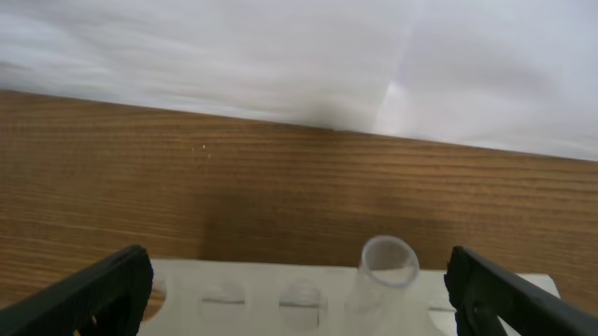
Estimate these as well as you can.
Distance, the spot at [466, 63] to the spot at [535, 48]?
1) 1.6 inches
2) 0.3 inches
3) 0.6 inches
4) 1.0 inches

1

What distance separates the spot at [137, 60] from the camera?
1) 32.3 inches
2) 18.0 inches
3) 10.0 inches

3

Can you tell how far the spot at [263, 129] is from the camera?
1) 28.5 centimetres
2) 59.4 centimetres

1

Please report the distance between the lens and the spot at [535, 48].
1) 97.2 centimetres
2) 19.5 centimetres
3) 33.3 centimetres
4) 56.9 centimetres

2

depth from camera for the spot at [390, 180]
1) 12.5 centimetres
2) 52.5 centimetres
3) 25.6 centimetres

3

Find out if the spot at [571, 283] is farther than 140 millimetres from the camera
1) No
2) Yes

2

